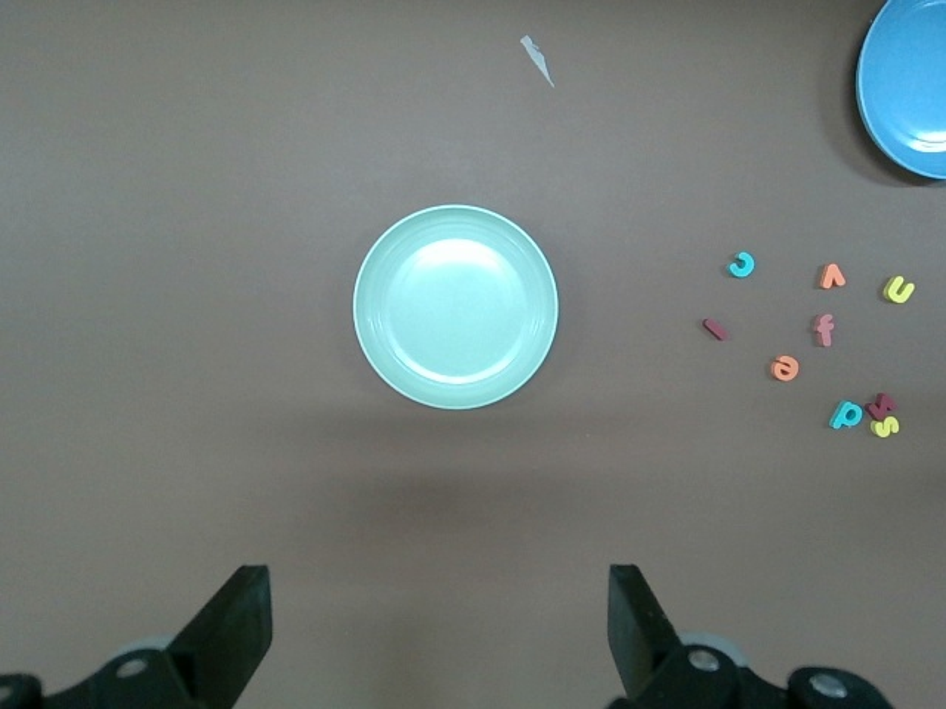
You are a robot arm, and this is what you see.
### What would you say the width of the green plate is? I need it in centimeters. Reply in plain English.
Somewhere near 19.6 cm.

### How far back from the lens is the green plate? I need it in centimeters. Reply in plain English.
Somewhere near 57.0 cm.

